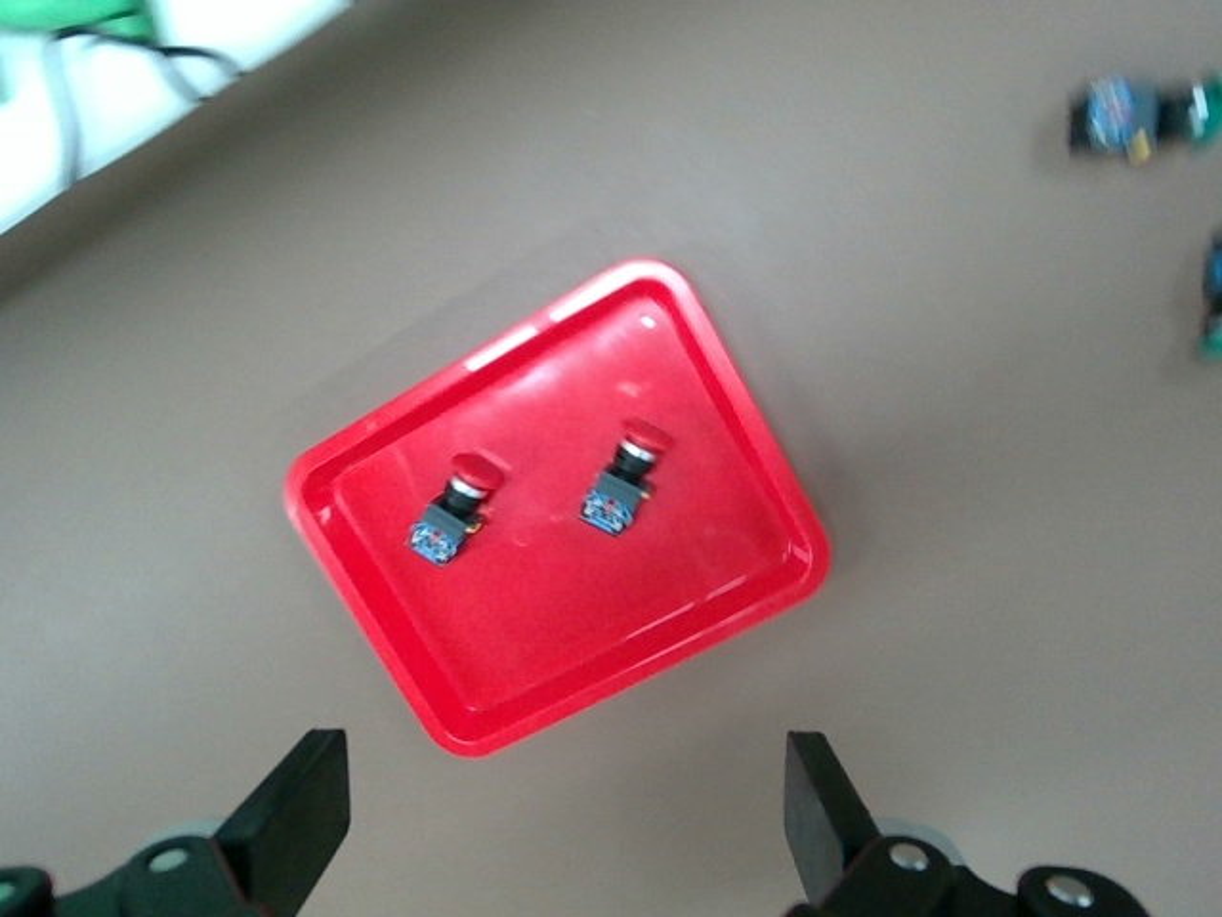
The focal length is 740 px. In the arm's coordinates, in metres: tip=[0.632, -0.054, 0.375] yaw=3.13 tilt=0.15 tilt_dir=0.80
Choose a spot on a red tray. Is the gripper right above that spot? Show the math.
Red tray: pixel (548, 616)
Spot straight below the gripper: (653, 458)
Gap right in the picture ≈ -0.082 m
Gap up in the picture ≈ -0.127 m
Picture right, in the arm's axes = (cos(yaw), sin(yaw)) = (cos(3.13), sin(3.13)) = (-1.000, 0.012)
Picture up, in the arm's axes = (-sin(yaw), cos(yaw)) = (-0.012, -1.000)
Move = gap right × picture right + gap up × picture up = -0.082 × (-1.000, 0.012) + (-0.127) × (-0.012, -1.000) = (0.084, 0.126) m
New position = tip + move = (0.632, -0.054) + (0.084, 0.126) = (0.716, 0.072) m
Length of the move = √(0.084² + 0.126²) = 0.151 m
Lined up (within 0.02 m)? 0.151 ≥ 0.02, so no
